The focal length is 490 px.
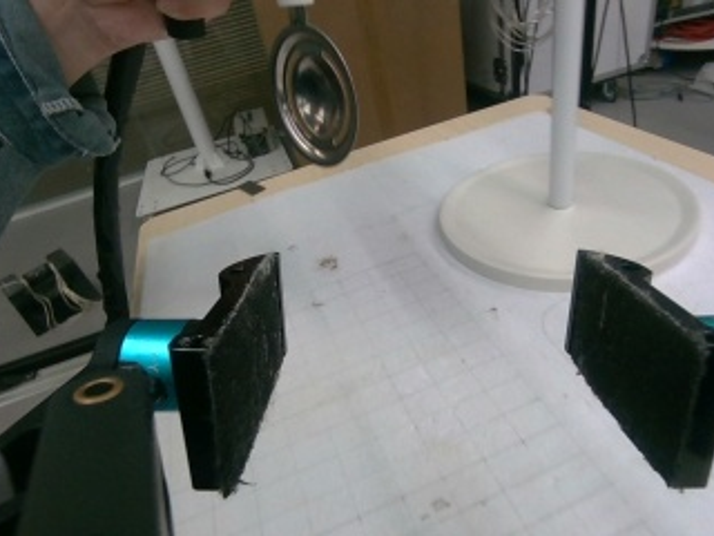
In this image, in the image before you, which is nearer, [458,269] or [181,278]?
[458,269]

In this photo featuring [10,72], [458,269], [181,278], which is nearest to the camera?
[10,72]

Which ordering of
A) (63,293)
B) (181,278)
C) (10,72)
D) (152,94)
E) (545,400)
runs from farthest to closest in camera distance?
1. (152,94)
2. (63,293)
3. (181,278)
4. (10,72)
5. (545,400)

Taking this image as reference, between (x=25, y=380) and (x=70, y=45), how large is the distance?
1455 mm

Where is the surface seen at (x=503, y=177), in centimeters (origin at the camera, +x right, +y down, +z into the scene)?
(14.4, -8.9, 47.1)

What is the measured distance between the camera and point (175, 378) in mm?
71

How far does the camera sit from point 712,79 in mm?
2097

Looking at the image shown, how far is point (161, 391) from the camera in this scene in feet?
0.25

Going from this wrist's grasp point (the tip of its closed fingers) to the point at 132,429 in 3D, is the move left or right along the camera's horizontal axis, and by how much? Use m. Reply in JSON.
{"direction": "left", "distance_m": 0.040}

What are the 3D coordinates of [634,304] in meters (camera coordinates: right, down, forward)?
(0.047, 0.006, 0.079)

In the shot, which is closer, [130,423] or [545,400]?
[130,423]

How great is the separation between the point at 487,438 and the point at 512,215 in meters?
0.21

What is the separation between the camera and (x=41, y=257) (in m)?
2.22

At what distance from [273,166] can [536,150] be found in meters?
1.78

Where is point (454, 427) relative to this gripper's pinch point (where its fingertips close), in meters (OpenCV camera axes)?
(0.042, 0.084, 0.160)

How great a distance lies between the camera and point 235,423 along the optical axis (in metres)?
0.08

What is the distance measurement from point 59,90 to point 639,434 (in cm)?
36.2

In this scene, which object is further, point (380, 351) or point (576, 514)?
point (380, 351)

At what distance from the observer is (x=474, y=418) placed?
0.898 ft

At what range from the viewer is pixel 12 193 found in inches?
13.80

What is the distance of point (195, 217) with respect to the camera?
23.01 inches

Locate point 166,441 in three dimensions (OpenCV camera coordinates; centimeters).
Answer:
(-12.0, 10.9, 31.0)

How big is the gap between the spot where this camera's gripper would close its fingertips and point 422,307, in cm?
25.2

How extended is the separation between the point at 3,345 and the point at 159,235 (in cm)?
150.8

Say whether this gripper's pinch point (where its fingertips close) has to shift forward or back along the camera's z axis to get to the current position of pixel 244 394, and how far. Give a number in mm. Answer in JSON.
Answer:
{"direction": "back", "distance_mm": 27}

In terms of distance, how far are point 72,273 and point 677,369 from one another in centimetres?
190.9

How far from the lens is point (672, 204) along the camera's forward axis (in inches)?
14.81
